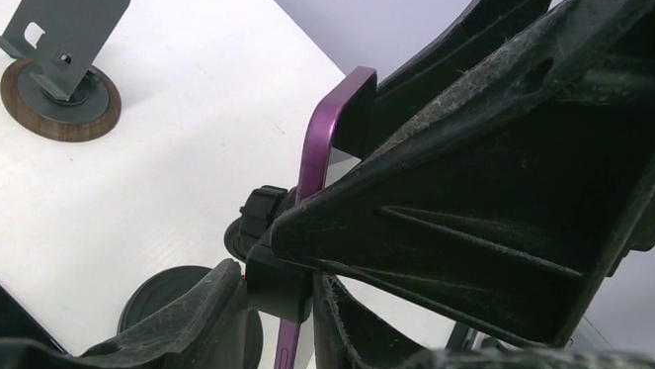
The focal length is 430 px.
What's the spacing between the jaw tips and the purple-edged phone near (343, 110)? 5.9 centimetres
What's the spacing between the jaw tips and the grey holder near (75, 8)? 26.9 centimetres
